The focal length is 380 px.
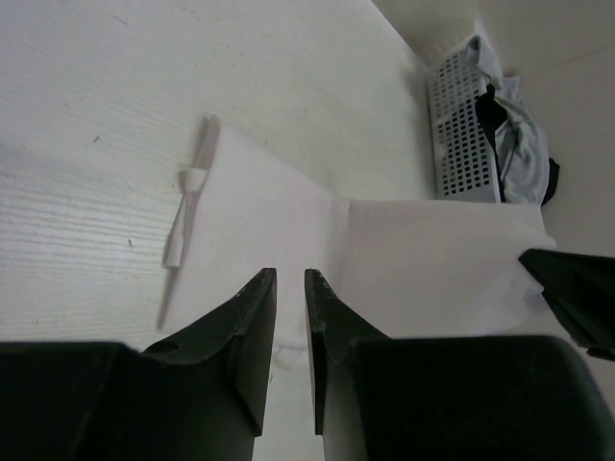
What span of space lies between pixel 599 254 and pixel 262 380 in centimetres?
77.0

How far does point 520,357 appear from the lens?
0.106 feet

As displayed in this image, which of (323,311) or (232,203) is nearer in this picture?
(323,311)

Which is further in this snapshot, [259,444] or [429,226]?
[429,226]

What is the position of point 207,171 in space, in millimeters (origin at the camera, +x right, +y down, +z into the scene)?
(-70, -48, 279)

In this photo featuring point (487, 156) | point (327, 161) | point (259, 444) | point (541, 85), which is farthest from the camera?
point (541, 85)

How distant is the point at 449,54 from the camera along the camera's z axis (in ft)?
2.151

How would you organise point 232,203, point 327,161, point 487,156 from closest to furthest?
1. point 232,203
2. point 327,161
3. point 487,156

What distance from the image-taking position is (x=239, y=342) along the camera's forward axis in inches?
2.99

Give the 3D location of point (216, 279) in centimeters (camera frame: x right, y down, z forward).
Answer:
(-6.1, 3.1, 27.3)

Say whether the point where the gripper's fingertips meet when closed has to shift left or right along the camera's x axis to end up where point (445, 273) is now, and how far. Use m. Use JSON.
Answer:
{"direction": "right", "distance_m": 0.122}

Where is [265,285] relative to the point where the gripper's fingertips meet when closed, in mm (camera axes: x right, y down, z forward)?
(-6, -1, -29)

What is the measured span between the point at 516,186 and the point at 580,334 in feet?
1.413

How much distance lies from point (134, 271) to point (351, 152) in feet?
0.978

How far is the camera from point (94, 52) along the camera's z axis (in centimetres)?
22.7

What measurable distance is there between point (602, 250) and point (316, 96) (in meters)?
0.597

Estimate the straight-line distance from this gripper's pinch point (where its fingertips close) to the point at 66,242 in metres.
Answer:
0.133

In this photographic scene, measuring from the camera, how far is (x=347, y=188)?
429 millimetres

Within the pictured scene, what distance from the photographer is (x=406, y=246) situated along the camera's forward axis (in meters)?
0.334

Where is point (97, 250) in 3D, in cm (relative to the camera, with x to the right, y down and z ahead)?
(-11.6, 0.8, 21.3)

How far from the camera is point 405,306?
0.316 metres

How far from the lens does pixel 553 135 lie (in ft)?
2.401

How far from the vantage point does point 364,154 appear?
0.472 meters

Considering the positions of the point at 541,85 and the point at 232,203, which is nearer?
the point at 232,203

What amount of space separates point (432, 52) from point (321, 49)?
374 millimetres

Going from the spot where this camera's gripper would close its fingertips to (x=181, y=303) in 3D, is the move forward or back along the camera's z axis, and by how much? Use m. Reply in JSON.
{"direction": "forward", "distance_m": 0.099}

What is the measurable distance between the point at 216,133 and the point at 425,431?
290mm
